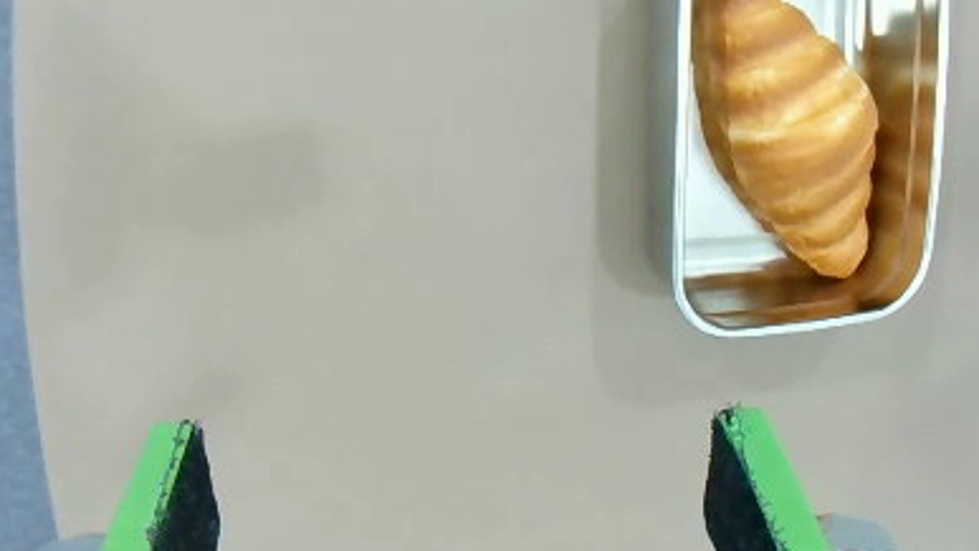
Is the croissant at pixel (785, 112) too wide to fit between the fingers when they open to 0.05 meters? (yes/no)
yes
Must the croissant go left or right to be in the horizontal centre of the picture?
left
